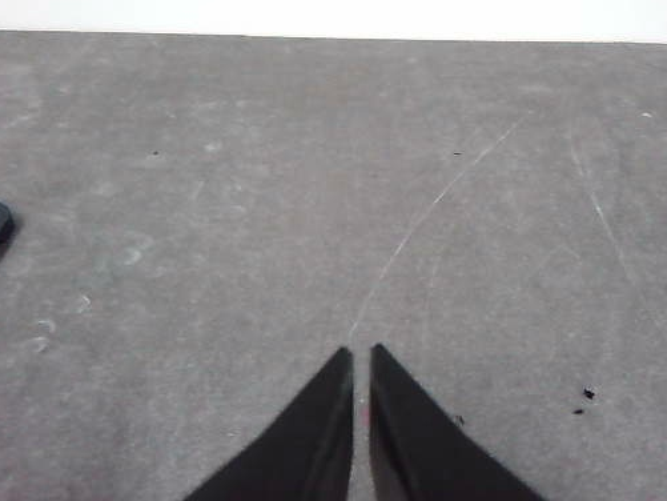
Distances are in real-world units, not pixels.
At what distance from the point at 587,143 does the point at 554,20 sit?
0.908 ft

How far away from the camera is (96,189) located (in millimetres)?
402

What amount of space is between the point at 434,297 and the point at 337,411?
0.238 m

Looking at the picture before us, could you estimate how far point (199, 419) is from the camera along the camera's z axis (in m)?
0.259

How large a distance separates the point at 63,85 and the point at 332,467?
1.779 ft

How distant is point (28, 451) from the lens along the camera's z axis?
0.245 meters

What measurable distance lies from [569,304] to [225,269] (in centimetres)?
19.0

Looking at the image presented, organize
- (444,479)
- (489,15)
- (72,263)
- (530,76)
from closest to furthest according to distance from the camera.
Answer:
(444,479) → (72,263) → (530,76) → (489,15)

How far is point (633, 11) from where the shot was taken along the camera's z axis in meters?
0.689

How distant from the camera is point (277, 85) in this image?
0.566m

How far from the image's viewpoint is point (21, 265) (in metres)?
0.336

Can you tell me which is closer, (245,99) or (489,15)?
(245,99)

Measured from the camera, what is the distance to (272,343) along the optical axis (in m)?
0.295

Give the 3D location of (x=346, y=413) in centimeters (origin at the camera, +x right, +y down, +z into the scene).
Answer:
(0.2, 2.7, 10.3)

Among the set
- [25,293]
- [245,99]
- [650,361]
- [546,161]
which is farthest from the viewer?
[245,99]

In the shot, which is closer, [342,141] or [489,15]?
[342,141]

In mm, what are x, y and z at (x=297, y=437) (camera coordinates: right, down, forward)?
(-5, 27, 87)

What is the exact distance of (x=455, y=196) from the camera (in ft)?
1.357

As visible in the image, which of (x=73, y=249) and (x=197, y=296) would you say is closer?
(x=197, y=296)

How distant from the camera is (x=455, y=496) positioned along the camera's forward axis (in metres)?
0.072

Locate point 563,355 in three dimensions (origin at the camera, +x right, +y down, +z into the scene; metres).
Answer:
(0.113, 0.051, 0.294)

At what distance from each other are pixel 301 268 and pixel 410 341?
8.0cm

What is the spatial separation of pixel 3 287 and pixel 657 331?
13.42 inches
